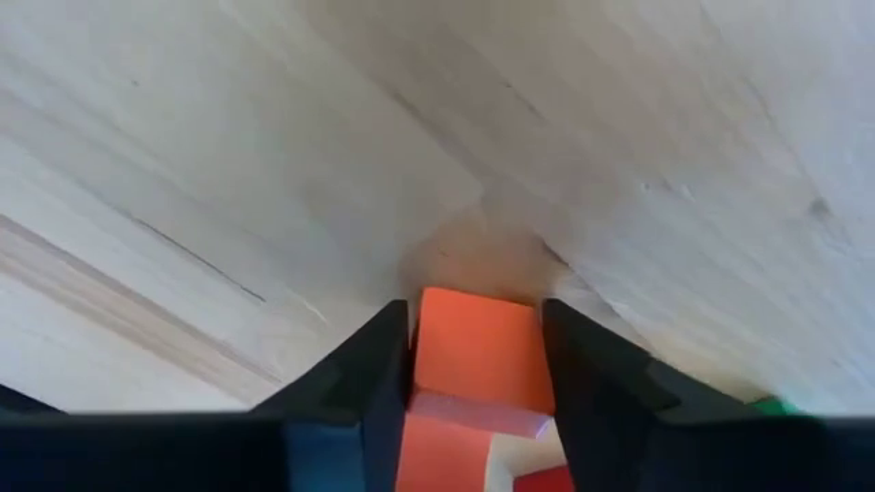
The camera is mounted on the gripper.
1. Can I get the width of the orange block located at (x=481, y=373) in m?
0.028 m
